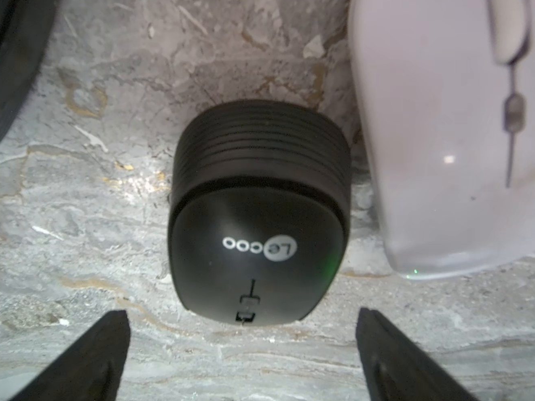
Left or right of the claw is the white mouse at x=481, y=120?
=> right
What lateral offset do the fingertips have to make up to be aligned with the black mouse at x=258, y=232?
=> right by 0.3 cm
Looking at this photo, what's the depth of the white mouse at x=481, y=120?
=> roughly 6.2 cm
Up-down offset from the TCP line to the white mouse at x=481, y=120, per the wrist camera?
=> up by 6.9 cm
